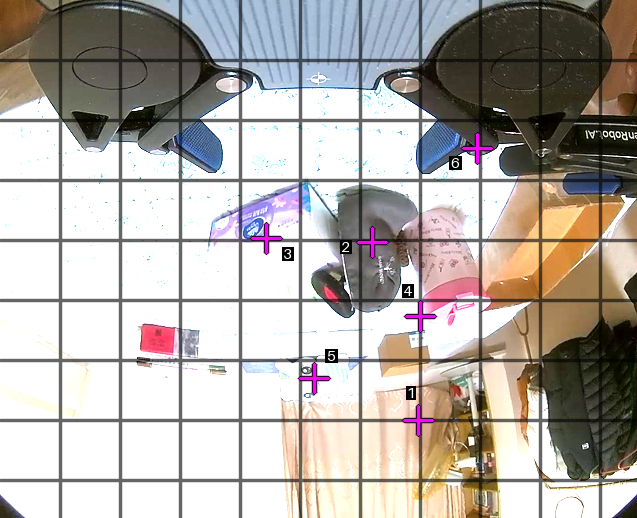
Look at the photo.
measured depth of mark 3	12.0 inches
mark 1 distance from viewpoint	80.6 inches
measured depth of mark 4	28.3 inches
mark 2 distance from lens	13.0 inches
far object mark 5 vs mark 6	mark 5
